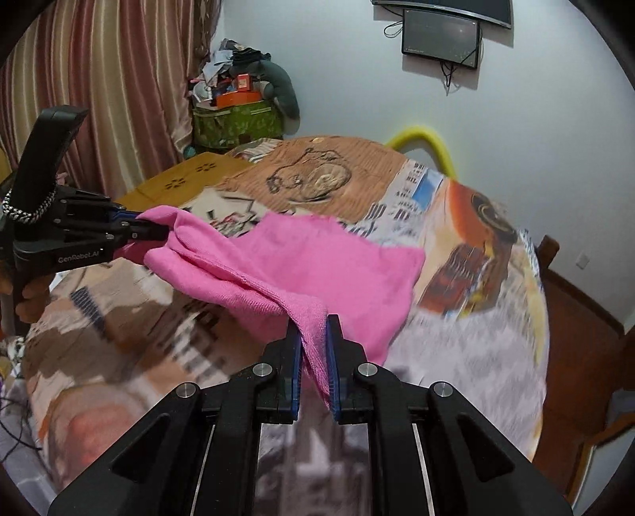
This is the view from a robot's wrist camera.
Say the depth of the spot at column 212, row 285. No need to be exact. 13 cm.
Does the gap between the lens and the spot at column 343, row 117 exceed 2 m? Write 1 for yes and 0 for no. 0
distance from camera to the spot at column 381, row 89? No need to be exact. 110 cm.
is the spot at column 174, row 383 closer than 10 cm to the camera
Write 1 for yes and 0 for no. 0
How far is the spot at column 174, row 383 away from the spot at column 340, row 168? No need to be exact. 59 cm.
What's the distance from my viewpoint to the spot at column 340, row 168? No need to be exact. 60 cm.
